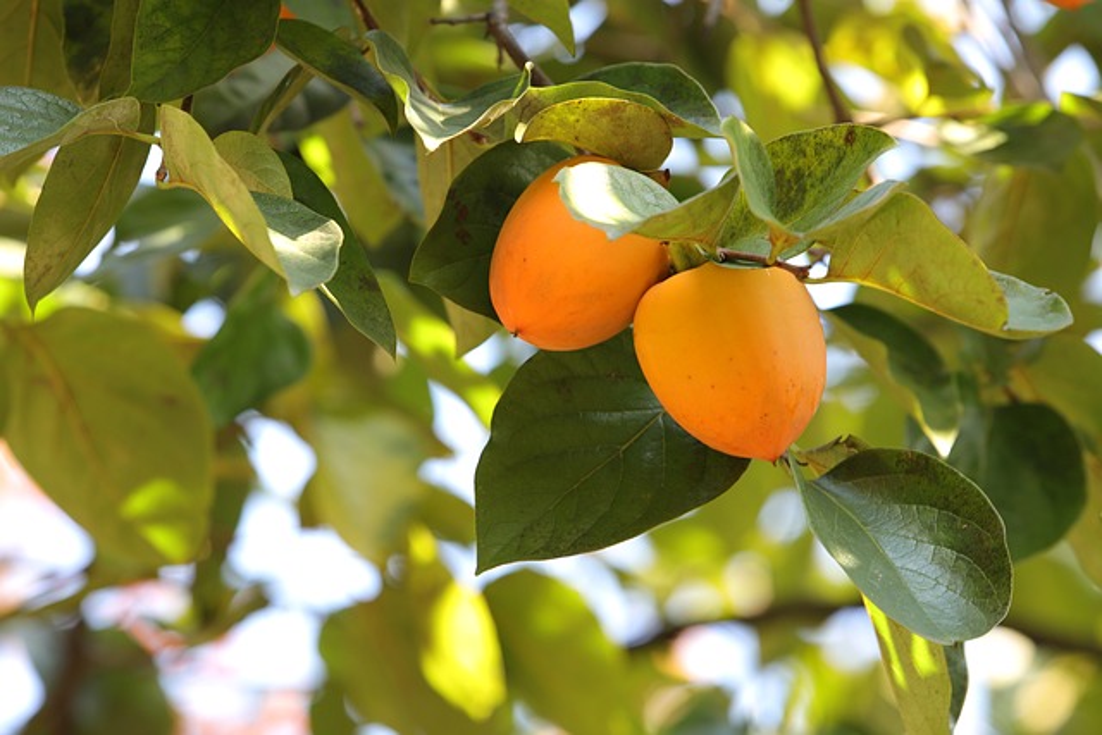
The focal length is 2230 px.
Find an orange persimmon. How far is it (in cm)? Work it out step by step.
Position in the image: (734, 357)
Edge pixels: (665, 281), (801, 432)
Size in the image = √((801 - 665)² + (432 - 281)²) = 203 px
True size ≈ 6.5 cm
Distance = focal length × true size / size in the image = 2230 × 6.5 / 203 = 71.4 cm
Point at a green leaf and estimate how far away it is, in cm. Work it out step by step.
Position in the image: (586, 460)
Edge pixels: (476, 494), (744, 460)
Size in the image = √((744 - 476)² + (494 - 460)²) = 270 px
True size ≈ 9.9 cm
Distance = focal length × true size / size in the image = 2230 × 9.9 / 270 = 81.8 cm
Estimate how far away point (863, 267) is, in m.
0.72
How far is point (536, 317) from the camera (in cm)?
73.2
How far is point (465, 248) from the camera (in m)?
0.80
